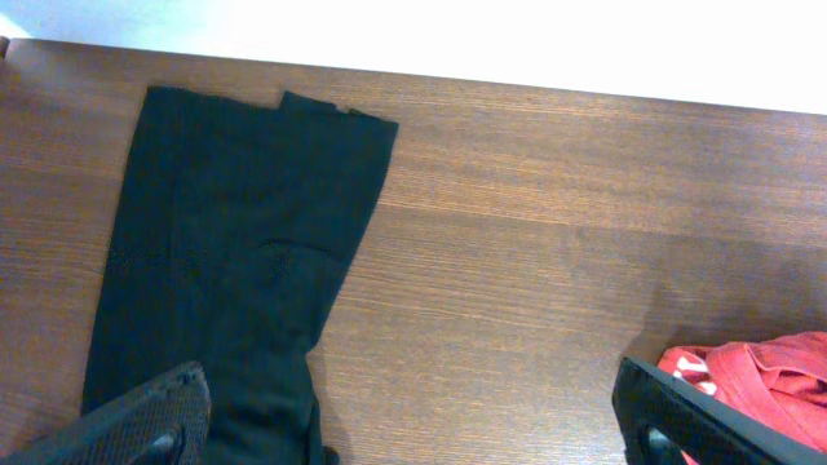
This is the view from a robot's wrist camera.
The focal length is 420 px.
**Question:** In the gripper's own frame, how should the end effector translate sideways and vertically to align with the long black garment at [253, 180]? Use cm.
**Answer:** 16.1 centimeters to the left; 6.5 centimeters down

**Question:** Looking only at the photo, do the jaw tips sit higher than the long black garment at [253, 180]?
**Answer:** no

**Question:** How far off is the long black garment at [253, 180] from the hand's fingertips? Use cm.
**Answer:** 37.1 centimeters

